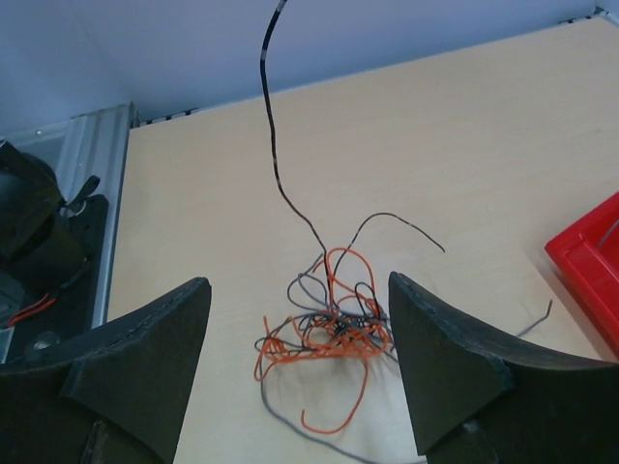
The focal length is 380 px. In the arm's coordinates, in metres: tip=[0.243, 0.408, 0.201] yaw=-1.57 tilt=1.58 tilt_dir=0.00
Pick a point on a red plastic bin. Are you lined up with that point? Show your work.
Red plastic bin: pixel (585, 251)
Going straight down, the gripper lands at: (329, 412)
Gap right in the picture ~ 0.198 m
Gap up in the picture ~ 0.088 m
Picture right, in the arm's axes = (cos(yaw), sin(yaw)) = (cos(-1.57), sin(-1.57)) = (0.001, -1.000)
Picture up, in the arm's axes = (-sin(yaw), cos(yaw)) = (1.000, 0.001)
Move = gap right * picture right + gap up * picture up = 0.198 * (0.001, -1.000) + 0.088 * (1.000, 0.001) = (0.088, -0.198) m
New position = tip + move = (0.243, 0.408) + (0.088, -0.198) = (0.331, 0.210) m
Distance to move = sqrt(0.088**2 + (-0.198)**2) = 0.217 m
Lined up (within 0.02 m)? 0.217 >= 0.02, so no
